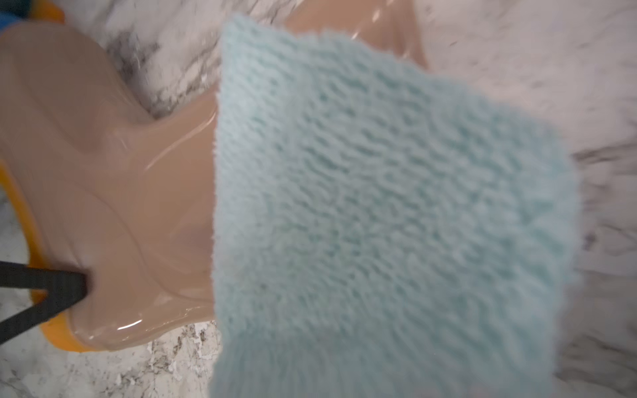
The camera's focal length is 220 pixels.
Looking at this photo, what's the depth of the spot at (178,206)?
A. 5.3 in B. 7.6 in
A
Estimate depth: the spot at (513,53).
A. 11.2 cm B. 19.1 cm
A
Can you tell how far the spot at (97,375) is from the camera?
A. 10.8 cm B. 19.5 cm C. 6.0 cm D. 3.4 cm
B
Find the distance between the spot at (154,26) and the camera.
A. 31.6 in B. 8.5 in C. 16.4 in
B
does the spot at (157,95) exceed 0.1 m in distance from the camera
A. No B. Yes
B
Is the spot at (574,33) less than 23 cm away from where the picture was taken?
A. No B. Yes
B
